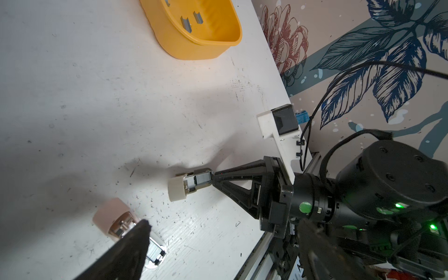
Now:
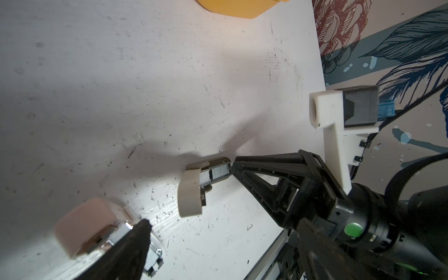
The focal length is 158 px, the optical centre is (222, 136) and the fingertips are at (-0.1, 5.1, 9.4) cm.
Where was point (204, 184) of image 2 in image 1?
[190, 187]
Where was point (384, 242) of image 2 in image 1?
[328, 211]
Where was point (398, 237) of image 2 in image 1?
[335, 205]
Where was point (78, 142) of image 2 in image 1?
[93, 169]
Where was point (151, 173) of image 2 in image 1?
[149, 187]
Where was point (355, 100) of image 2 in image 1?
[281, 115]
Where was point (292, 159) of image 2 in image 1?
[256, 164]
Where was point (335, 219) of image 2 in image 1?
[284, 200]
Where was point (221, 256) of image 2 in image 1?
[215, 251]
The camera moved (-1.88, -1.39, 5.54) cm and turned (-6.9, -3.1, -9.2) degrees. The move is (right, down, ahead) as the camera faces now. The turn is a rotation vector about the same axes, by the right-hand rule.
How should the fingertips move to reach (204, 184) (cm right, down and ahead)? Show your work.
Match in image 1: (190, 187)
Lens distortion: small, but non-square pixels can throw off triangulation
Depth: about 16.8 cm
Right of the camera: about -1.9 cm
Down from the camera: about 4.8 cm
Offset = (right, down, depth) - fingertips = (-1.9, 4.8, 16.8) - (-0.1, 5.1, 9.4) = (-1.8, -0.3, 7.4) cm
Between the fingers? no
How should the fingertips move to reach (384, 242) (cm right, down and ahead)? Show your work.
Match in image 1: (328, 211)
Lens distortion: small
With the camera's turn undone = (328, 211) rotated by (6.9, 3.1, 9.2) degrees = (323, 207)
Shift in x = 323 - 384 = -61 px
Pixels from centre = 323 - 222 = 101 px
Depth = (focal length * move right - pixels from centre * move ahead) / shift = (158 * (-1.88) - 101 * 5.54) / (-61) = (-297.04 - 559.54) / (-61) = -856.58 / (-61) = 14.0 cm
Right of the camera: about 14.4 cm
Down from the camera: about 8.8 cm
Offset = (right, down, depth) - fingertips = (14.4, 8.8, 14.0) - (-0.1, 5.1, 9.4) = (14.5, 3.7, 4.6) cm
Between the fingers? no
